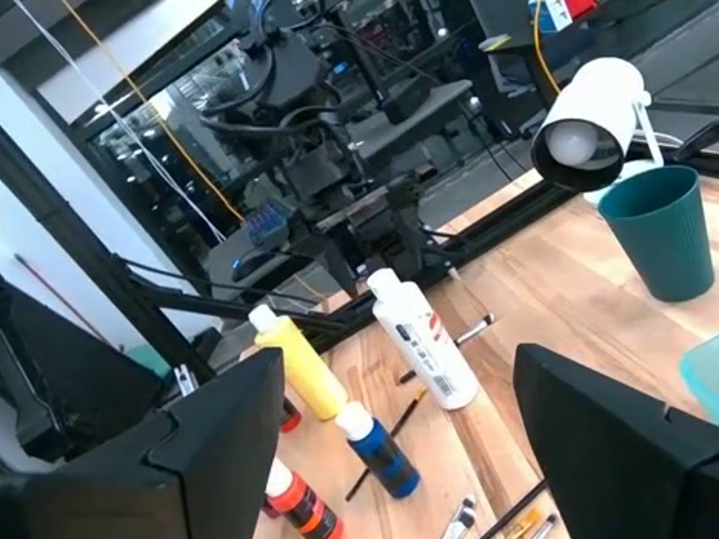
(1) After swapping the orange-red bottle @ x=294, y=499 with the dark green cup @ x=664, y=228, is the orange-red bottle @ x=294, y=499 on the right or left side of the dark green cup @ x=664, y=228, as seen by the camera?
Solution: Right.
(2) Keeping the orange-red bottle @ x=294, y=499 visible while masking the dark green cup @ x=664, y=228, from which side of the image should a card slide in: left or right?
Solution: Right.
